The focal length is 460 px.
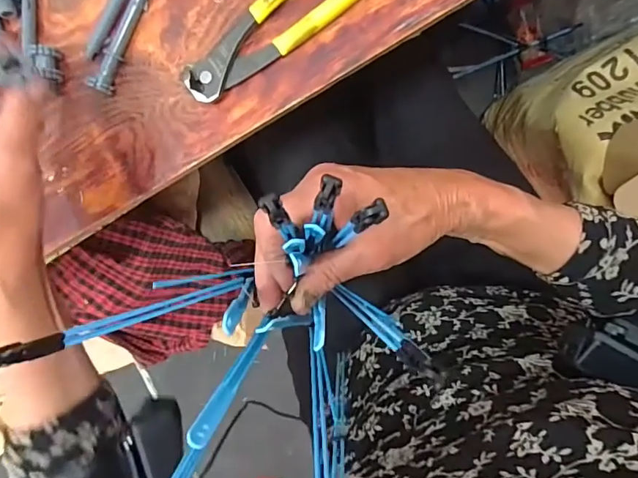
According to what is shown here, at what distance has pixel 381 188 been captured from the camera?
0.28 metres

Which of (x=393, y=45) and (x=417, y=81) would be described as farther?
(x=417, y=81)

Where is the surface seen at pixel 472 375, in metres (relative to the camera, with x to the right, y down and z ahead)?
(0.110, 0.095, 0.349)

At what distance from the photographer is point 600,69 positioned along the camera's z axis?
685 millimetres

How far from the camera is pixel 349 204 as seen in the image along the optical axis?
0.27 meters

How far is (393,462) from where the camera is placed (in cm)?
30.5

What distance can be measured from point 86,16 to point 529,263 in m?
0.39

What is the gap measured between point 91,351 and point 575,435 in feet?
3.30

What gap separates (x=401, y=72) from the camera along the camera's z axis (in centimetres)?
52.8

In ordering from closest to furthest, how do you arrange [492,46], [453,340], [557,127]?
[453,340] → [557,127] → [492,46]

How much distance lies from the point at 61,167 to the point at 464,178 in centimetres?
32.2

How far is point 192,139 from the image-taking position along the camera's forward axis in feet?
1.15

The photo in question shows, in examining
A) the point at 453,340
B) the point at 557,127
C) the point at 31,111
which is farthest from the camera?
the point at 557,127

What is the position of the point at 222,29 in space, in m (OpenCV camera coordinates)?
(-0.076, -0.166, 0.340)

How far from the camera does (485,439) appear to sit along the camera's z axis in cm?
27.2

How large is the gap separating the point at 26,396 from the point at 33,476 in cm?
5.2

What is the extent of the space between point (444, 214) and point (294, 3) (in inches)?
7.61

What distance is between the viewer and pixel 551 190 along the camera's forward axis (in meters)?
0.80

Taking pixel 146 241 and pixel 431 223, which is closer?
pixel 431 223

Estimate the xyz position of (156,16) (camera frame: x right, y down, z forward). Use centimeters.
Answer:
(-13.1, -18.0, 34.5)

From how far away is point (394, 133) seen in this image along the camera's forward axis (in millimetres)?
557

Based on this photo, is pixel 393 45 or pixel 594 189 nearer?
pixel 393 45

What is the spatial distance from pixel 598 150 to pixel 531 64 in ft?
1.70
